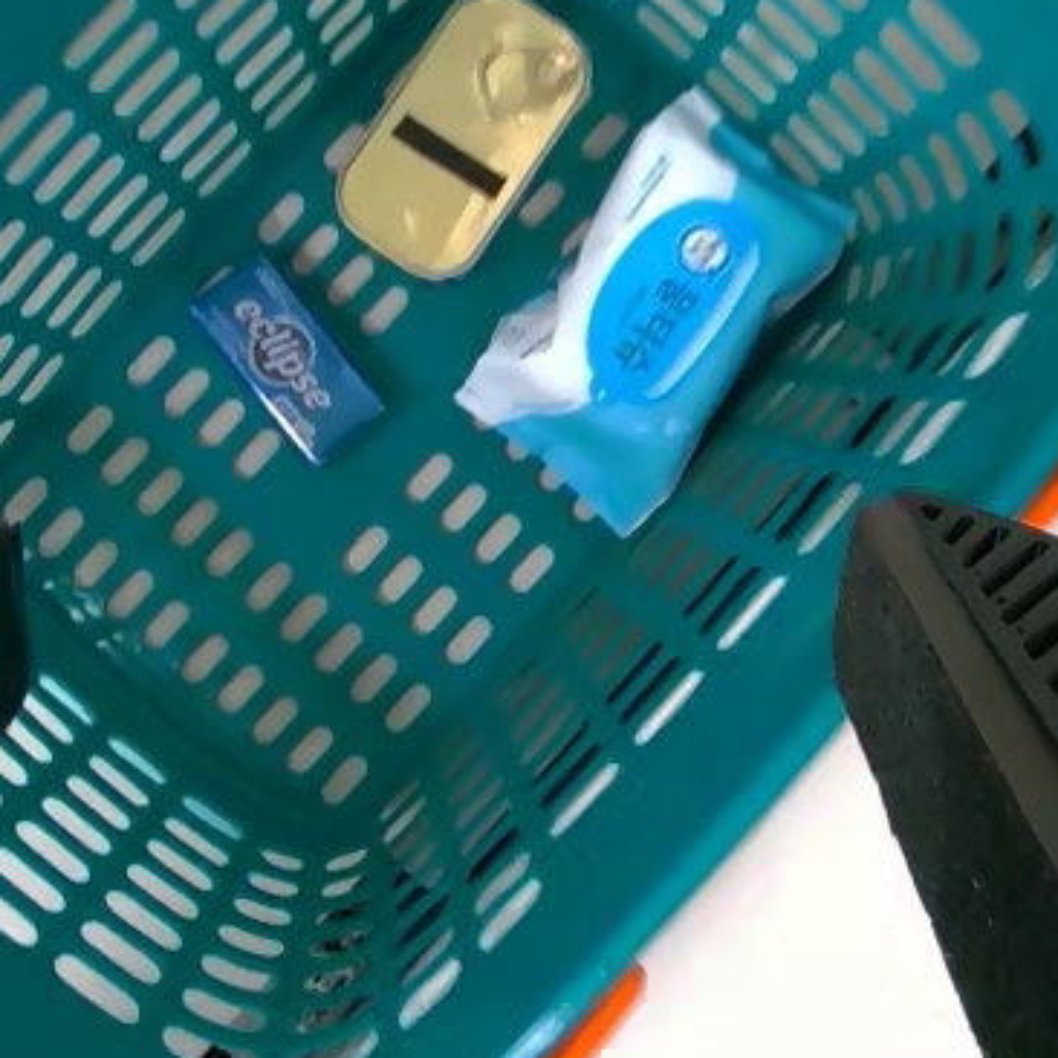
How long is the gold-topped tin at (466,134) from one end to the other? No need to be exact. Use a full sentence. From one end to the other, the gold-topped tin at (466,134) is roughly 103 mm.
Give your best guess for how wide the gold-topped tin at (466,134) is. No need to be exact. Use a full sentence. To fit around the gold-topped tin at (466,134), the fingers should spread 59 mm.
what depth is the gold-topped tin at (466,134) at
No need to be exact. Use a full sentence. The distance from the camera to the gold-topped tin at (466,134) is 396 mm.
